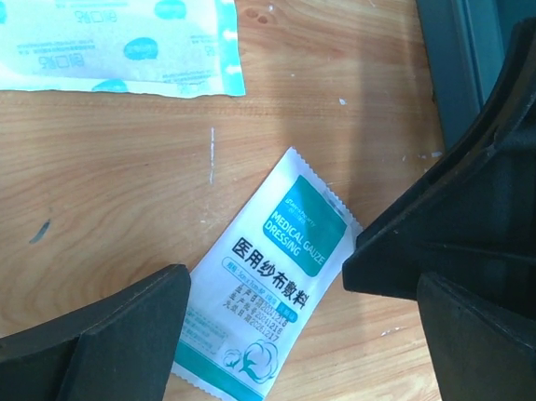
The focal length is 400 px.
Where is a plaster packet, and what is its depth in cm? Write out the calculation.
Pixel: (268, 270)
Edges: (197, 386), (321, 180)
Size in pixels = sqrt((321 - 197)^2 + (386 - 180)^2) = 240 px
Actual size: about 10.2 cm
Distance from the camera = focal length * actual size / size in pixels = 400 * 10.2 / 240 = 17.0 cm
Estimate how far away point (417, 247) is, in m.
0.15
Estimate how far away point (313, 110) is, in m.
0.18
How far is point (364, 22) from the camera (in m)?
0.20
